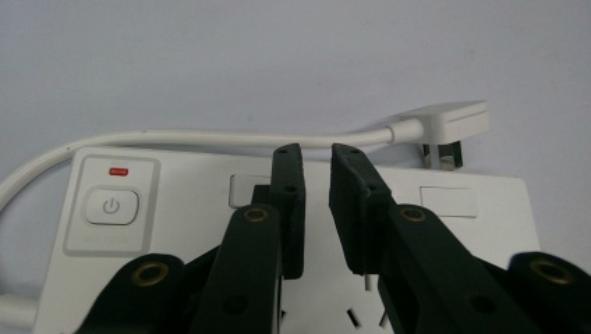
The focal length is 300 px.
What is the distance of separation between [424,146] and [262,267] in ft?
0.47

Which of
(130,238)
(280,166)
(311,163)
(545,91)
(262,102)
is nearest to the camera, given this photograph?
(280,166)

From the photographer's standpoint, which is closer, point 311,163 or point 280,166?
point 280,166

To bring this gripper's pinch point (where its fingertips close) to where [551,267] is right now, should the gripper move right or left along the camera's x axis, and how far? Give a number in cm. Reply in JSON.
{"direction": "right", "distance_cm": 4.2}

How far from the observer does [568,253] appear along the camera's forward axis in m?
0.18

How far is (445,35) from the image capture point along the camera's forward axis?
21.1cm

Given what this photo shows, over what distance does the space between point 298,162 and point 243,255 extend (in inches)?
1.58

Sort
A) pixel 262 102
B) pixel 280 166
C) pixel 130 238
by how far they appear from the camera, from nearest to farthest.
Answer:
pixel 280 166 < pixel 130 238 < pixel 262 102

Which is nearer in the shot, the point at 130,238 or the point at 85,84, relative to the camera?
the point at 130,238

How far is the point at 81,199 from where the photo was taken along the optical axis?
0.11 m

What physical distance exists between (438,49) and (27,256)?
10.05 inches

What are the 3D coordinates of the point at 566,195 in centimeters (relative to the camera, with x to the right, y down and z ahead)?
(17.2, 1.8, 19.0)

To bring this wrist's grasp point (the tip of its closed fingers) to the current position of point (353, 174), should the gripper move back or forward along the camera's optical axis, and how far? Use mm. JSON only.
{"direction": "back", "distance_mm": 26}

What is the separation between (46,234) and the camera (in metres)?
0.13

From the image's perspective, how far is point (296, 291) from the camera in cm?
12.0

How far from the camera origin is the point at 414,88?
0.19 metres

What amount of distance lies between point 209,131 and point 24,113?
0.294ft

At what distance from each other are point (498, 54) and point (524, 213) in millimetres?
126

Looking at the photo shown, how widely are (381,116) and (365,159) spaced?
97 millimetres

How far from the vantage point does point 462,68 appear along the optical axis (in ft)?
0.67

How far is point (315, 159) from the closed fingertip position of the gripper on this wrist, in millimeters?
46

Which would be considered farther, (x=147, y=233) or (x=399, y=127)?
(x=399, y=127)

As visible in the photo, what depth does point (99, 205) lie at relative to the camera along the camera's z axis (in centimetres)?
11.3

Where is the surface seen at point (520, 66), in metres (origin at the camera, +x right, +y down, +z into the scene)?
(0.162, -0.073, 0.216)

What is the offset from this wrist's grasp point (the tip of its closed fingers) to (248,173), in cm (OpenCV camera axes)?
(-3.0, 0.1, 1.8)

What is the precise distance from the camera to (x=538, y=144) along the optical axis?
19.8cm

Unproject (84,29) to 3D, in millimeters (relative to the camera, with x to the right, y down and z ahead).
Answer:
(-115, -75, 163)
